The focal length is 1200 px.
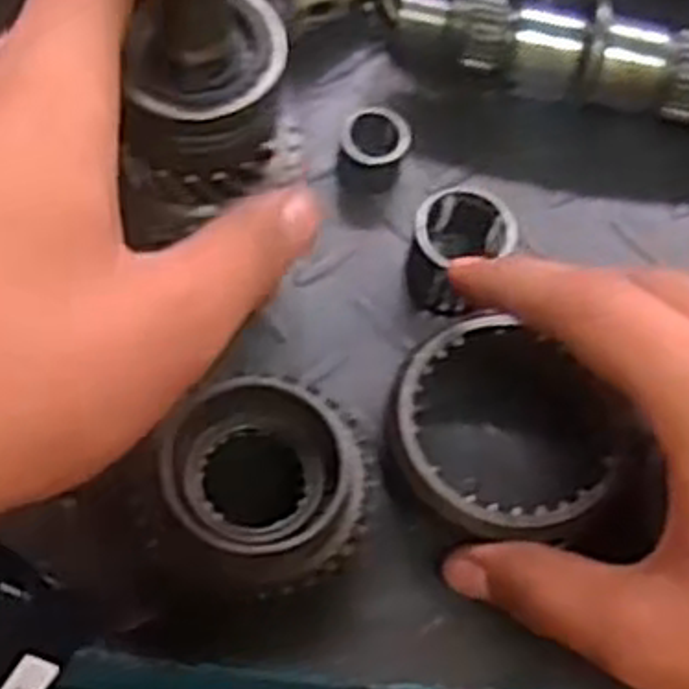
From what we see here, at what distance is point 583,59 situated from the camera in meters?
0.393

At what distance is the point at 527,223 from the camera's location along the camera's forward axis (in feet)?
1.315

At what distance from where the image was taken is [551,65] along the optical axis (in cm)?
39.5

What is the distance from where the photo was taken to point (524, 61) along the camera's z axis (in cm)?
39.6

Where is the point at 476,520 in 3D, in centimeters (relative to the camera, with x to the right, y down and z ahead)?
(3.6, 4.9, 33.2)

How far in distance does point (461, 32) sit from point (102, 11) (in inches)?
6.27

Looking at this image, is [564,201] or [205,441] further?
[564,201]

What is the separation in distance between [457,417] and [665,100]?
0.122 m

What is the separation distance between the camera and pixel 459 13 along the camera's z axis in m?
0.397

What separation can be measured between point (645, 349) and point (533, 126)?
0.155m

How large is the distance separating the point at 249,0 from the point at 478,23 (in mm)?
108

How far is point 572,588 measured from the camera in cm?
30.3

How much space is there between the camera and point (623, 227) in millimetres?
402

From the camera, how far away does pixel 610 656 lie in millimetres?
291

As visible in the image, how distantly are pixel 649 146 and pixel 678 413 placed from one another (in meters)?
0.165

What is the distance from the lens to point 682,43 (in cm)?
39.9

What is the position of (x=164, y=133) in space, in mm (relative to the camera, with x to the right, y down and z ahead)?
(-47, -54, 318)

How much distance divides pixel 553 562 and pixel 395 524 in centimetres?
5.5

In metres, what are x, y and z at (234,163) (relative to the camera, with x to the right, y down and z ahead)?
(-0.029, -0.047, 0.322)
